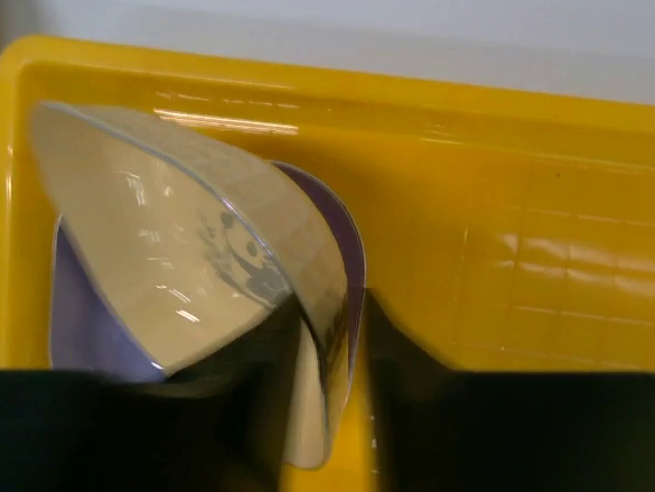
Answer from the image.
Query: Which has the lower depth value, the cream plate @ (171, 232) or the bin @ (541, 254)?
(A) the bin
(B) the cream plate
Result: B
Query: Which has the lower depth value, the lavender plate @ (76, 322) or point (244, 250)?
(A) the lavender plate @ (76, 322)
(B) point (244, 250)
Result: B
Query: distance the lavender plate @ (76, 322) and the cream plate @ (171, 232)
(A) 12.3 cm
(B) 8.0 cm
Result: B
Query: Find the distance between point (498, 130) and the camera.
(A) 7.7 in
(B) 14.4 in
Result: A
